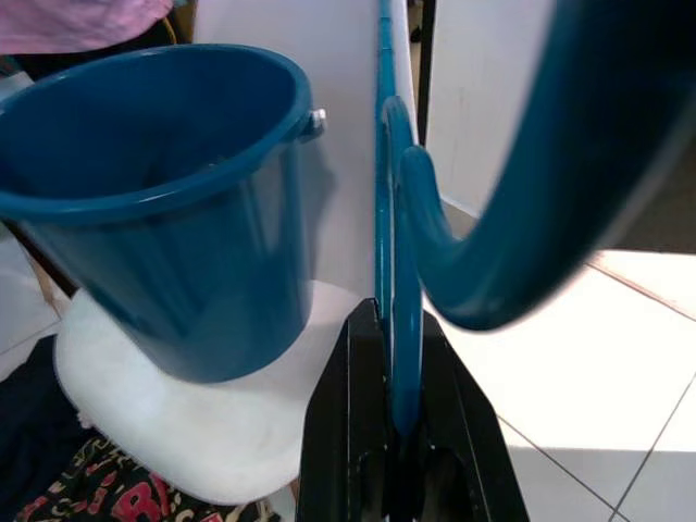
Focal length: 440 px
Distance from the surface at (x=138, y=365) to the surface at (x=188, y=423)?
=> 11.2 cm
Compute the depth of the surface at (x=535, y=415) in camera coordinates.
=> 83.3 cm
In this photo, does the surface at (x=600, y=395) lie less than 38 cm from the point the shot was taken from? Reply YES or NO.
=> NO
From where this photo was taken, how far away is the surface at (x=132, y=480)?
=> 75.3 cm
